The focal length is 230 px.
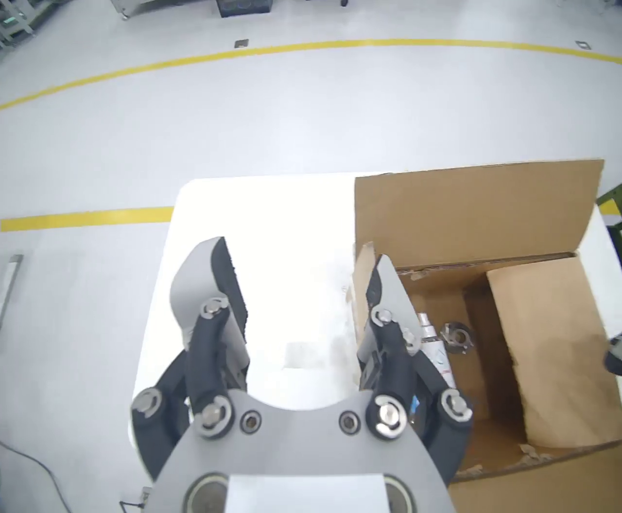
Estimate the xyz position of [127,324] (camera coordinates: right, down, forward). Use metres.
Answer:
(-0.857, 0.321, 1.099)

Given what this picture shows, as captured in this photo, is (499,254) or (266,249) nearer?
(499,254)

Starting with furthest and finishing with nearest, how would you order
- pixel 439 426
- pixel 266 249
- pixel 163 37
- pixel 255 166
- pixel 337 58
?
pixel 163 37 → pixel 337 58 → pixel 255 166 → pixel 266 249 → pixel 439 426

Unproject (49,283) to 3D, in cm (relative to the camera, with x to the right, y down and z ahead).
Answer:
(-141.6, 14.1, 120.2)

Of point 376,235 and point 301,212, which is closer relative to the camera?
point 376,235

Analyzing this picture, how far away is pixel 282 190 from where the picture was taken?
549mm

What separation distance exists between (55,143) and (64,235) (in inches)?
34.53

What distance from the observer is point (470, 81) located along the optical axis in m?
1.443

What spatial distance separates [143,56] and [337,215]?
2.540m

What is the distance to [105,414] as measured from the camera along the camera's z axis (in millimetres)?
968

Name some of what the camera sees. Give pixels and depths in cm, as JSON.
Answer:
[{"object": "spray bottle", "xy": [433, 340], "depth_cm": 39.2}]

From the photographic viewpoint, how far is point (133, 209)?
51.83 inches

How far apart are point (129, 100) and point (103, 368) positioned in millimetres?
1851

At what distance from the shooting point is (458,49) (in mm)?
1564

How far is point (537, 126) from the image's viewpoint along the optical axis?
1.283 meters

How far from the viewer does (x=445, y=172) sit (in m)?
0.242

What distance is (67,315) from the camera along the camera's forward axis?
1.137m

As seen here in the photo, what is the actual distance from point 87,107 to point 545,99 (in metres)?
3.316
